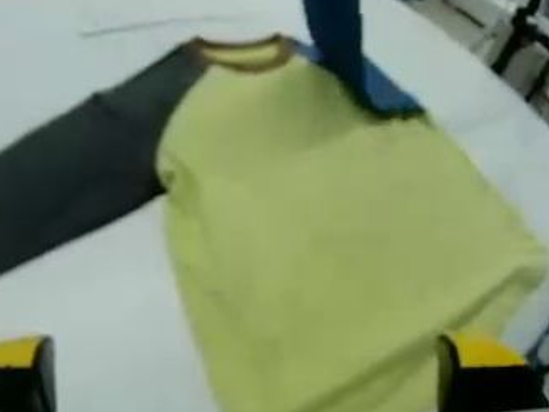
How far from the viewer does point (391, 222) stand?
11.47 inches

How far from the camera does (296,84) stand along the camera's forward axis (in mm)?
384

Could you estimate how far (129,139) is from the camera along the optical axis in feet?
0.934

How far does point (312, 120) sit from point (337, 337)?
216 mm

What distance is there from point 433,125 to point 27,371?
44.7 cm

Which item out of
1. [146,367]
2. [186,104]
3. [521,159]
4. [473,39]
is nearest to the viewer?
[146,367]

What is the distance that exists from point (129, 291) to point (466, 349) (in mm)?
194

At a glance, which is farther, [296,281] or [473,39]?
[473,39]

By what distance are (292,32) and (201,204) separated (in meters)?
0.352

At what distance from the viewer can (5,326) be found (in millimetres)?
170

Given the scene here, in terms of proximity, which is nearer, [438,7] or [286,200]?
[286,200]

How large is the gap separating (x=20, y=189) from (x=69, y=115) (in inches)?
3.68

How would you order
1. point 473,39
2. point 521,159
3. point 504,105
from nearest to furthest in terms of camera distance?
1. point 521,159
2. point 504,105
3. point 473,39

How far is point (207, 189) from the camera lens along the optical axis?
0.264 metres

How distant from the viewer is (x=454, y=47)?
644 millimetres

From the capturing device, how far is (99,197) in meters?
0.244

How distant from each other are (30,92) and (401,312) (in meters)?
0.406

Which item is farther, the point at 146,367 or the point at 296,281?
the point at 296,281

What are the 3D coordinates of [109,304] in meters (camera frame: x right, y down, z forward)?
(-0.103, 0.064, 0.202)

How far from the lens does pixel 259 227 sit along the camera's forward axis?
10.15 inches

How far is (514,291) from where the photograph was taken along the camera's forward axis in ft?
0.915

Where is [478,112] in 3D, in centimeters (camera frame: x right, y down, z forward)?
(32.0, -14.0, 47.3)

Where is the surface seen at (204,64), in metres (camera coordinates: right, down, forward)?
(-0.077, -0.159, 0.369)
